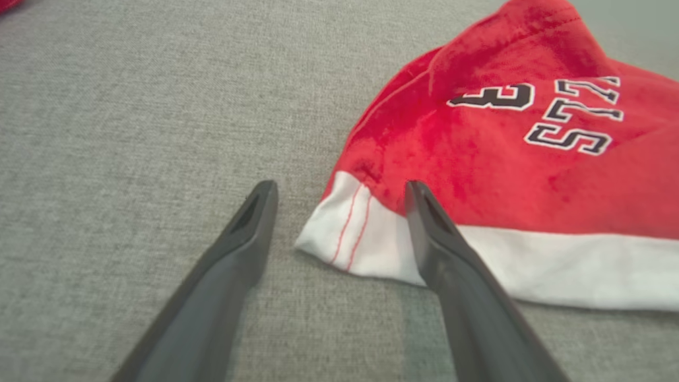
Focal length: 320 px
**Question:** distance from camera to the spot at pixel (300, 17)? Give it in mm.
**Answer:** About 176 millimeters

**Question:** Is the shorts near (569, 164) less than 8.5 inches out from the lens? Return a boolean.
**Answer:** True

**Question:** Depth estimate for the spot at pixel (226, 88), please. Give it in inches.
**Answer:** About 5.2 inches

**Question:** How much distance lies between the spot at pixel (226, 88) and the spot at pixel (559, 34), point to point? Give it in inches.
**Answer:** About 5.4 inches

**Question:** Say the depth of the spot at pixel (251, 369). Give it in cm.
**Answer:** About 8.1 centimeters

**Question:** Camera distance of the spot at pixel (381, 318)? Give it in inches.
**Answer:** About 3.6 inches

